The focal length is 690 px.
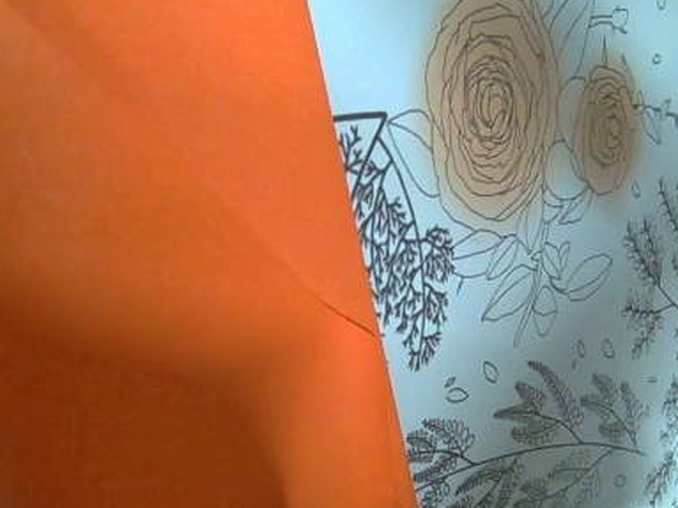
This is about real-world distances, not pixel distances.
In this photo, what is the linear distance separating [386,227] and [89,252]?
1.91 inches

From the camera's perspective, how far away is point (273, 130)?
8.5cm

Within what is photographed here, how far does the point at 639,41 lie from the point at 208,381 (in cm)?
12.9

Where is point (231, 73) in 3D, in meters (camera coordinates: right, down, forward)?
(-0.013, -0.021, 0.080)

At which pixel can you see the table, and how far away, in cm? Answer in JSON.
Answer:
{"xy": [627, 337], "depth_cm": 16.8}

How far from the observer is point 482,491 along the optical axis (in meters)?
0.13

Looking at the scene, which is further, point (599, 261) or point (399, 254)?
point (599, 261)

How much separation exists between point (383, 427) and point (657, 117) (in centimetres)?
11.1

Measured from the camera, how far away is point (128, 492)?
73 millimetres

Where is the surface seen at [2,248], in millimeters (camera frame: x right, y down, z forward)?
(-32, -1, 62)

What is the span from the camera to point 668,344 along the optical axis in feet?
0.61

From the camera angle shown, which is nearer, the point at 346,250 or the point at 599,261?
the point at 346,250

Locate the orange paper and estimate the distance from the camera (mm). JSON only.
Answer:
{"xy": [62, 246], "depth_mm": 66}

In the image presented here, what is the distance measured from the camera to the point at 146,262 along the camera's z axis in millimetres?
73

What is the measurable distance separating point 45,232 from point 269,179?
0.096 ft

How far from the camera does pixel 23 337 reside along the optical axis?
6.4 cm

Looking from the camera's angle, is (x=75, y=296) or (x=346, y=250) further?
(x=346, y=250)

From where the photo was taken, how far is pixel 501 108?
12.4cm

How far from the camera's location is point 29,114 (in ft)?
0.21
